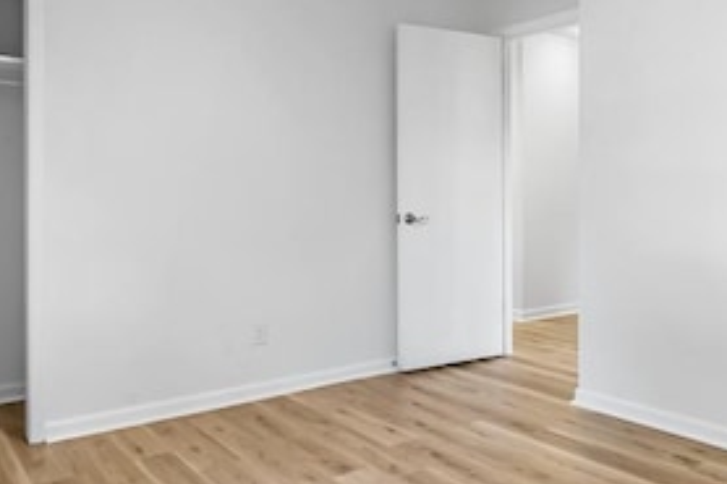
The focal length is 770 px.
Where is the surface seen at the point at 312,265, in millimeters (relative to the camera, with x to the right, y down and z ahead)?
(-272, 109, 4438)

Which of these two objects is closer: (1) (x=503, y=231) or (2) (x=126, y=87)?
(2) (x=126, y=87)

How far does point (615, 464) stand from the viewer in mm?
3174

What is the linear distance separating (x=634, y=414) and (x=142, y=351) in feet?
7.73

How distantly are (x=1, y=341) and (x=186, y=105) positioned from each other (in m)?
1.54

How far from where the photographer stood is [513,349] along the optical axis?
5.33 meters

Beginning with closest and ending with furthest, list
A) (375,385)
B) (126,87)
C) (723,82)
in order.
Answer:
(723,82)
(126,87)
(375,385)

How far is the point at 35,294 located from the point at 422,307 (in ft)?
6.98

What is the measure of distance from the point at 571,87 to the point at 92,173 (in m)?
4.32

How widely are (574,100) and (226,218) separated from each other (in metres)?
3.76

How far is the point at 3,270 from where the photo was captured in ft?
13.8

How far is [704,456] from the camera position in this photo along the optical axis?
10.6 feet

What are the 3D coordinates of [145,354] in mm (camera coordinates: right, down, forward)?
(-1032, 511, 3943)

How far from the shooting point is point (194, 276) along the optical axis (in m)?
4.06

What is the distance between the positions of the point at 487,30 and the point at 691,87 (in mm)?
2003

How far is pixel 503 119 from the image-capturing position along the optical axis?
4.95m

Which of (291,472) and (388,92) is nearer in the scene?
(291,472)

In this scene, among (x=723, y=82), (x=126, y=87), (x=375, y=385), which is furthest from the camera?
(x=375, y=385)

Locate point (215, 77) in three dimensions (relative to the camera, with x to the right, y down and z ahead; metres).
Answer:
(-0.76, -0.87, 4.03)

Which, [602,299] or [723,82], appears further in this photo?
[602,299]

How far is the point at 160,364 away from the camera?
157 inches

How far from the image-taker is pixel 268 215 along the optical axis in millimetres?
4263

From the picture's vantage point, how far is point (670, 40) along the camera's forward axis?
11.0 ft
